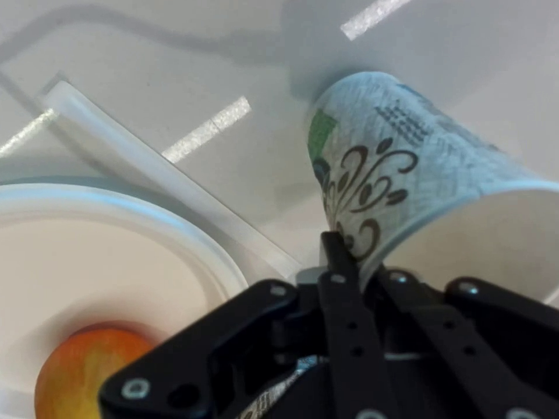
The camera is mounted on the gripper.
Depth ordering question: the white paper cup at (388, 145) in front of the surface at (36, 115) relative to the camera? Write 1 for yes and 0 for no. 1
Depth ordering question: the surface at (328, 326) in front of the surface at (237, 280) relative to the camera? Write 1 for yes and 0 for no. 1
Depth ordering question: the surface at (136, 120) in front of the surface at (556, 85) relative to the camera? Write 1 for yes and 0 for no. 1
Depth ordering question: the surface at (287, 98) in front of the surface at (364, 242) relative to the camera? Write 1 for yes and 0 for no. 0
